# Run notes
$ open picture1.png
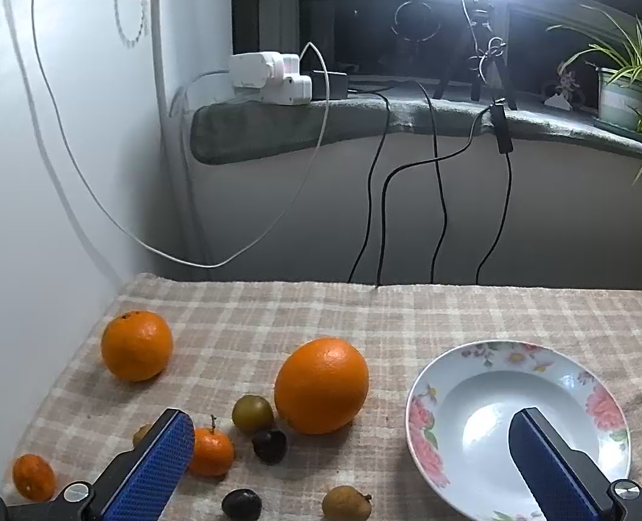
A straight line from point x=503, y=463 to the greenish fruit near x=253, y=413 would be 18.9 cm long.
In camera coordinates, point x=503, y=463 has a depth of 21.7 cm.
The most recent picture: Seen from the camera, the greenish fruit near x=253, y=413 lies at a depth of 25.8 cm.
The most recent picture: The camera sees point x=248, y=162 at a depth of 53.4 cm.
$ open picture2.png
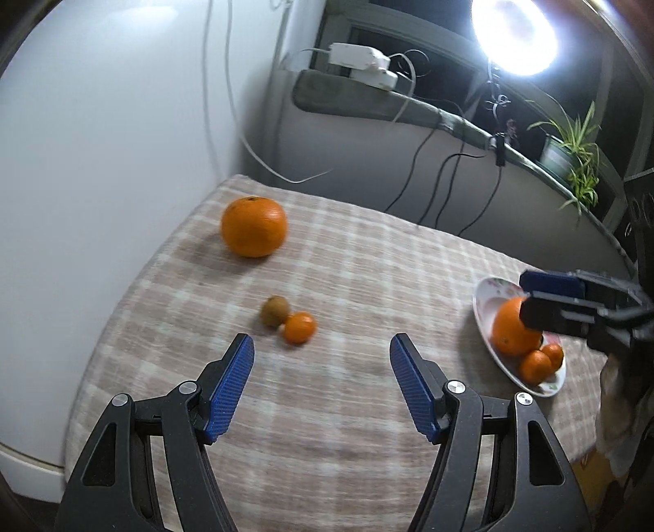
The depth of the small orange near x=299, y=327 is 19.6 cm.
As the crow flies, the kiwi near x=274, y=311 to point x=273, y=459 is 11.5 cm.
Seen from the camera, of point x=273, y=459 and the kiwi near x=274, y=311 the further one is the kiwi near x=274, y=311.
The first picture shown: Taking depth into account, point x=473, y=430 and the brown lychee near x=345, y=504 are 11.9 cm apart.
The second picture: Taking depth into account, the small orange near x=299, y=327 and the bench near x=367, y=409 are 8.5 cm apart.
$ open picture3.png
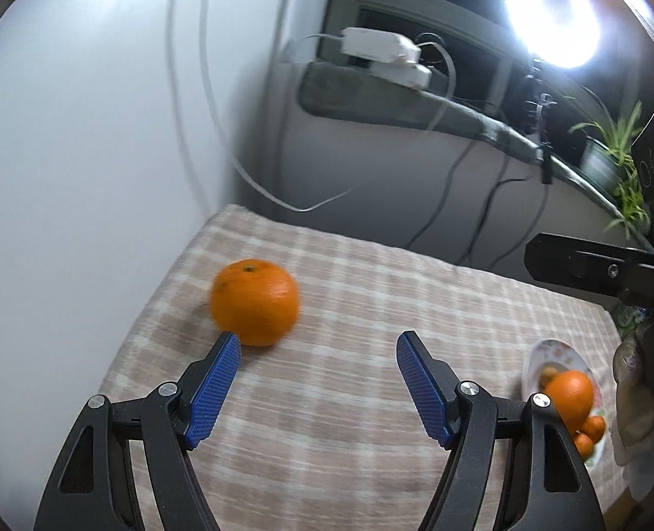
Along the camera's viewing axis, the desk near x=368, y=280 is 28.7 cm out.
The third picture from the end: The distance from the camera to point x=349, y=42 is 111.2 cm.
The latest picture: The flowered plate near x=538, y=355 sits 21.7 cm from the camera.
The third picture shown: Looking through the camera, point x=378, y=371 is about 21.2 cm away.
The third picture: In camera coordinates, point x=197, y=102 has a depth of 20.1 cm.
